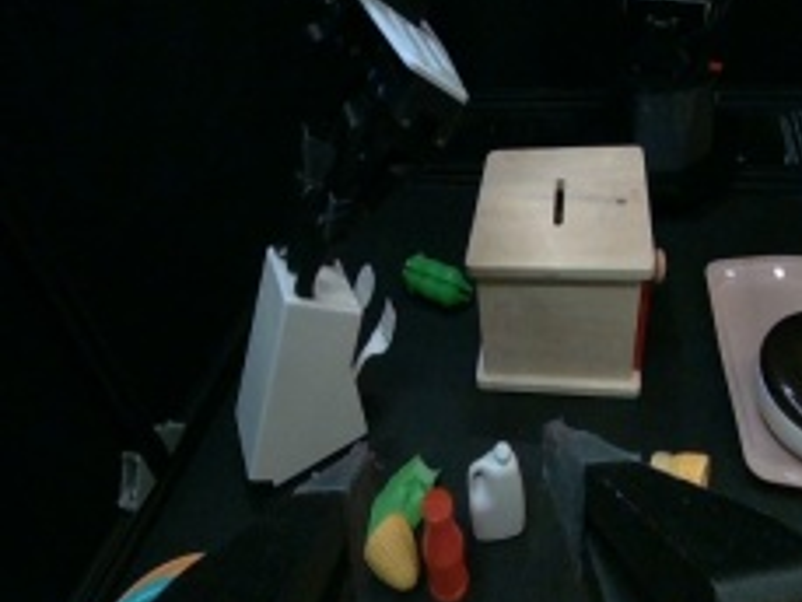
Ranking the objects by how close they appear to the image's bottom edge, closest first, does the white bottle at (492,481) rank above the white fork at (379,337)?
Yes.
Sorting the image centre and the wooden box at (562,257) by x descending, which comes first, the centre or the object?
The object.
